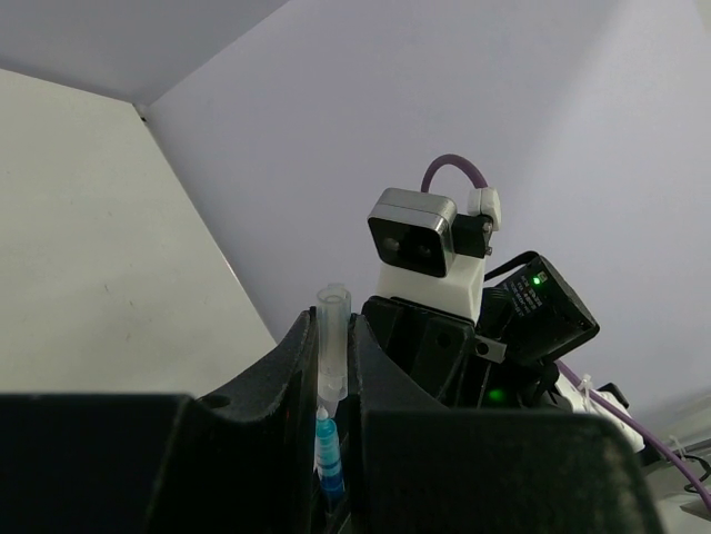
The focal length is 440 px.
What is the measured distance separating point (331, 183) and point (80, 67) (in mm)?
415

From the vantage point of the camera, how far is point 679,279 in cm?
75.3

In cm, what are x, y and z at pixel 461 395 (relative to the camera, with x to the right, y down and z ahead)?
(5.6, 6.5, 22.6)

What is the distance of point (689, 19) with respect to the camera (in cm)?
67.3

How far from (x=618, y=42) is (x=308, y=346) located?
2.695 ft

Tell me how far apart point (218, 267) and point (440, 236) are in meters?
0.611

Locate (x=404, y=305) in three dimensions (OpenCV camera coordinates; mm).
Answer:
(27, 19, 233)

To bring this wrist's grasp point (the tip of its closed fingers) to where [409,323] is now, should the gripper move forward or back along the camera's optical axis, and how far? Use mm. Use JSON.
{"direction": "forward", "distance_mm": 82}

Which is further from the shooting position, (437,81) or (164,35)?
(437,81)

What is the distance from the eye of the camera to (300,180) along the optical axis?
31.61 inches

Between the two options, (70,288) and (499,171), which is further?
(499,171)

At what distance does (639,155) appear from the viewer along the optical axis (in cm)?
72.0

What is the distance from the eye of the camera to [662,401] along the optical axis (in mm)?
801

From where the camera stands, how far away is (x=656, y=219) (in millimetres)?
737

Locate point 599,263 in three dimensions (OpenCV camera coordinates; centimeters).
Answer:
(43.4, -1.2, 76.3)

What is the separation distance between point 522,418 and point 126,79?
2.725ft

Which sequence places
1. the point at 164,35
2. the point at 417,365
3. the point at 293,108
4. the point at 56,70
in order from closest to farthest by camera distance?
the point at 417,365 < the point at 56,70 < the point at 164,35 < the point at 293,108

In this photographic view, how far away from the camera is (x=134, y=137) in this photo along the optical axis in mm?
713

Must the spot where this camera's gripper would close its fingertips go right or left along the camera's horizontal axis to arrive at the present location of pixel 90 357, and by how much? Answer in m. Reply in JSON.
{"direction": "left", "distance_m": 0.264}

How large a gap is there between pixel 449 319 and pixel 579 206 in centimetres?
64.4

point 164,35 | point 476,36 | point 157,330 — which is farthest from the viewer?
point 476,36

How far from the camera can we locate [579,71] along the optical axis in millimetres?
706

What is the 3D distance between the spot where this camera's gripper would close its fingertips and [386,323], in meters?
0.079

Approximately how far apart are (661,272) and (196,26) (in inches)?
34.55

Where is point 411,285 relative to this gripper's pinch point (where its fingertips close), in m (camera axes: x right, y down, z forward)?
(0.038, -0.009, 0.095)

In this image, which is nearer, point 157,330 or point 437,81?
point 157,330

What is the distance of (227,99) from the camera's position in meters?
0.794
